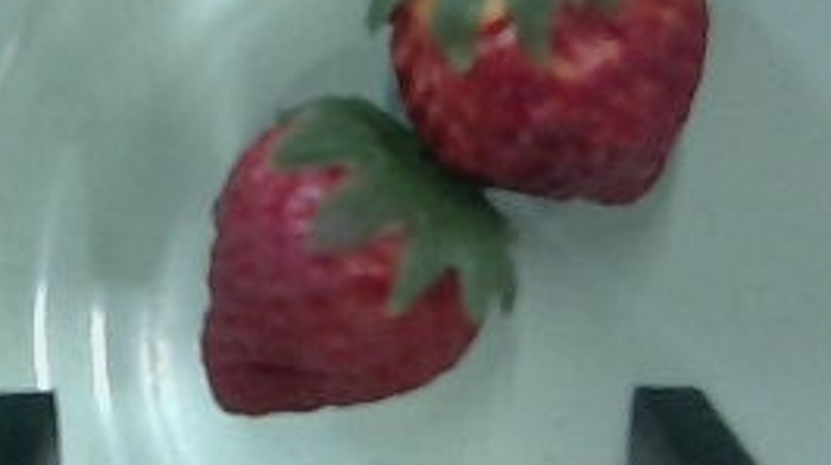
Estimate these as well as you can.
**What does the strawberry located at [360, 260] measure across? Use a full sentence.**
The strawberry located at [360, 260] is approximately 1.2 inches in width.

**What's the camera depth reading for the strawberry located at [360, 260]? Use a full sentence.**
From the viewpoint of this photo, the strawberry located at [360, 260] is 5.6 inches away.

